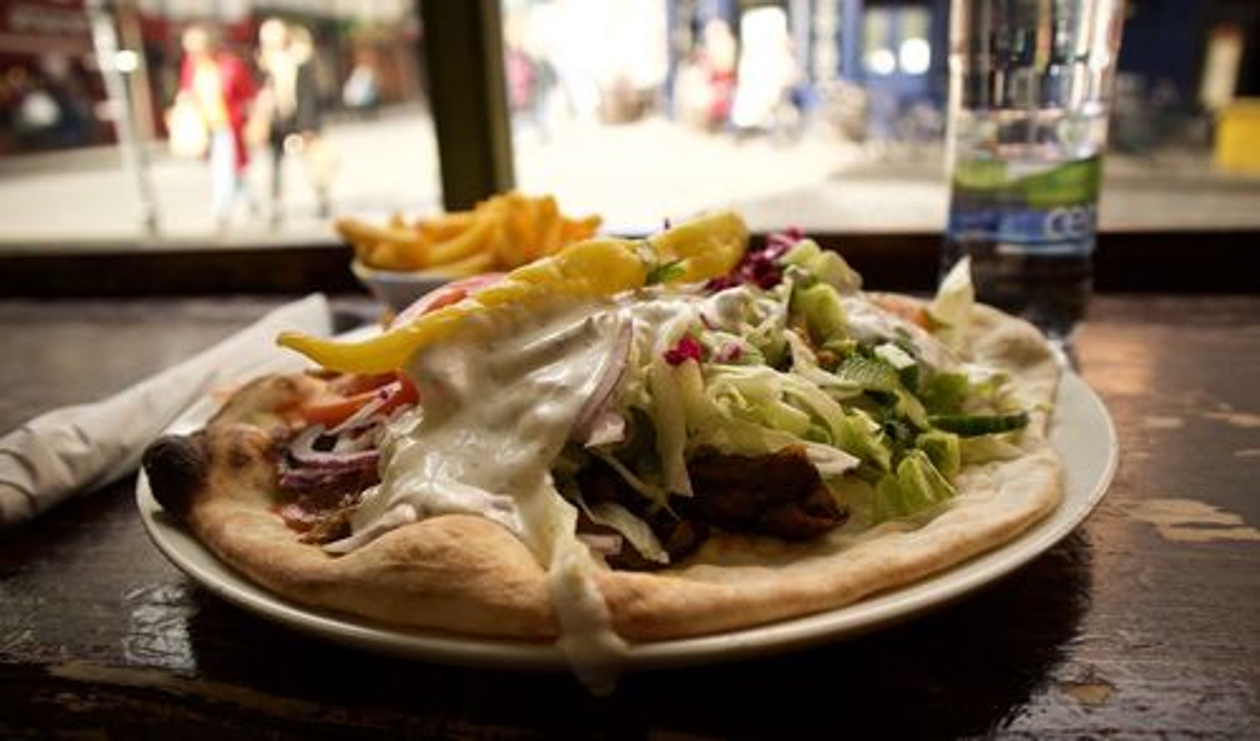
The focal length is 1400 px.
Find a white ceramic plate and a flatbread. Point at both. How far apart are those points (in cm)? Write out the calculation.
White ceramic plate: pixel (863, 616), depth ≈ 32.5 cm
Flatbread: pixel (636, 601), depth ≈ 32.7 cm
Difference across the image ≈ 5.3 cm
Depth difference = 32.7 - 32.5 = 0.2 cm
Distance = √(difference across the image² + depth difference²) = √(5.3² + 0.2²) = 5.3 cm
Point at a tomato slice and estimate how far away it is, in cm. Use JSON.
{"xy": [447, 296], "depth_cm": 44.0}
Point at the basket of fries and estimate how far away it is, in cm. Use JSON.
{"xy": [457, 243], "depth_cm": 64.5}
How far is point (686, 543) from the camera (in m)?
0.390
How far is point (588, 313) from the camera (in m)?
0.418
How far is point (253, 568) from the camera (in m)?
0.363
